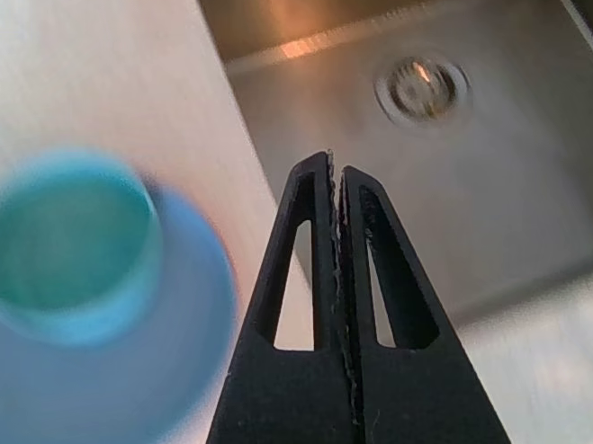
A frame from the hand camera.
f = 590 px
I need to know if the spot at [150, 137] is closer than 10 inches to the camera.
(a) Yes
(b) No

b

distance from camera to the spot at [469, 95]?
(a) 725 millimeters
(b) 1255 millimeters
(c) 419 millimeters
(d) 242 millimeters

a

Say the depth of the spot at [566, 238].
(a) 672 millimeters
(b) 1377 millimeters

a

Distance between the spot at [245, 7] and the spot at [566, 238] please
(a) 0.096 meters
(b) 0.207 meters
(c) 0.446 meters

c

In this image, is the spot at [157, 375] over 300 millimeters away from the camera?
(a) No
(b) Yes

b

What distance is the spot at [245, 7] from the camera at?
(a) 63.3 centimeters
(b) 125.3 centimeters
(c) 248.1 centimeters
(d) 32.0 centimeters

a

